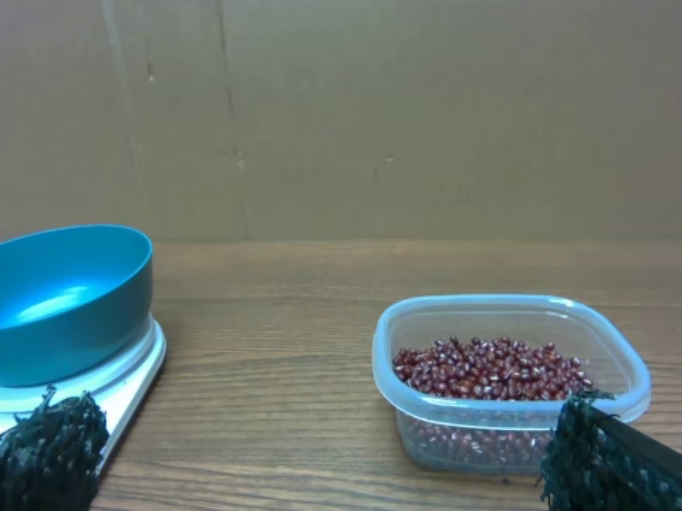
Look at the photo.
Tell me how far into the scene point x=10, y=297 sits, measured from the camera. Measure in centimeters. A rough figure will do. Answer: 39 centimeters
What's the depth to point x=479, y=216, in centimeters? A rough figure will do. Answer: 60 centimeters
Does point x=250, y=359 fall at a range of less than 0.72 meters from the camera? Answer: Yes
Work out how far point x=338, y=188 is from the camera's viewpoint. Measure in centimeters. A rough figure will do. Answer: 60 centimeters
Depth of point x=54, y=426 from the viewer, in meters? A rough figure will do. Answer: 0.08 meters
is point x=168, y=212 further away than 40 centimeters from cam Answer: Yes
